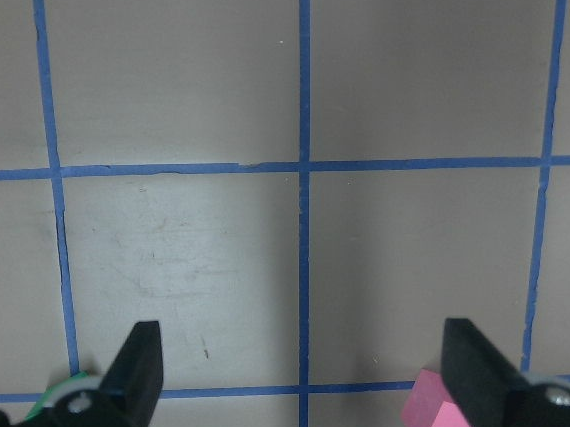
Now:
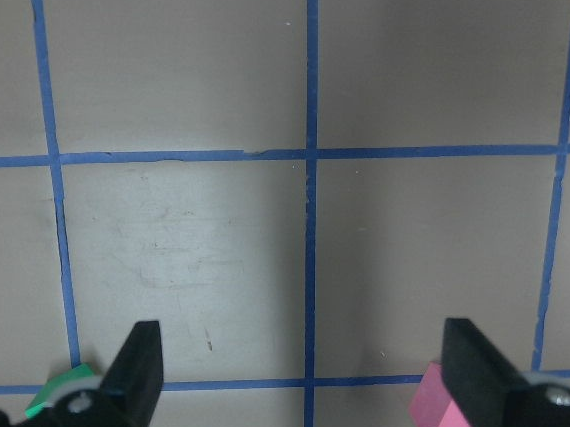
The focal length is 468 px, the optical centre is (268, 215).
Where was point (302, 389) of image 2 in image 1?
[296, 396]
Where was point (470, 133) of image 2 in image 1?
[457, 146]
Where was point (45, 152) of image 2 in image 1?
[46, 165]
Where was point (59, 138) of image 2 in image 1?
[60, 152]
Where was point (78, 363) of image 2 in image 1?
[77, 371]
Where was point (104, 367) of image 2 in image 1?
[103, 371]
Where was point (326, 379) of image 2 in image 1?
[320, 386]
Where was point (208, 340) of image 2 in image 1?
[205, 348]
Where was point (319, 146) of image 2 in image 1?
[312, 159]
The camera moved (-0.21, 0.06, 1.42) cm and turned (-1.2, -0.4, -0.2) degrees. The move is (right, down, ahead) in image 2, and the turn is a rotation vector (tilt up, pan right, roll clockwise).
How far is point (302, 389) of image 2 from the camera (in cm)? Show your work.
Match in image 1: (296, 396)
Lens distortion: small
Corrected for the turn = (296, 396) rotated by (1.2, 0.4, 0.2) degrees = (298, 385)
Parallax in x = 298 - 302 = -4 px, too small to triangulate
Depth by eye ≈ 48.9 cm
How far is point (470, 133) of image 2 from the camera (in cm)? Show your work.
Match in image 1: (457, 146)
Lens distortion: small
Corrected for the turn = (457, 146) rotated by (1.2, 0.4, 0.2) degrees = (462, 136)
Parallax in x = 462 - 470 = -8 px, too small to triangulate
Depth by eye ≈ 43.6 cm
